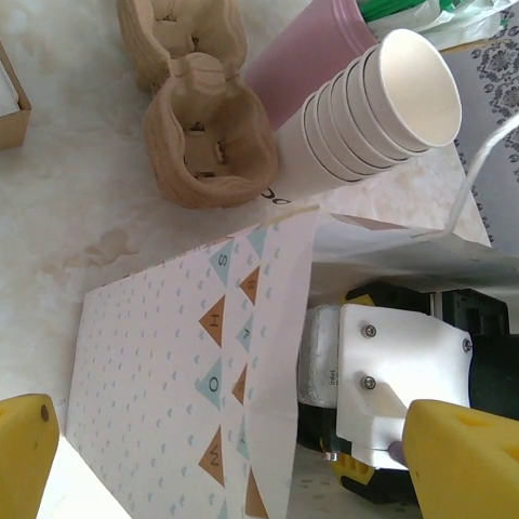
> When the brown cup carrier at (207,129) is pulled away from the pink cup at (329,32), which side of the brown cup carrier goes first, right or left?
Left.
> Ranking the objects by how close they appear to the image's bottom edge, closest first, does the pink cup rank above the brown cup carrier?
No.
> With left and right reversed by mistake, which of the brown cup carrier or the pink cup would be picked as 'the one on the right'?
The brown cup carrier.
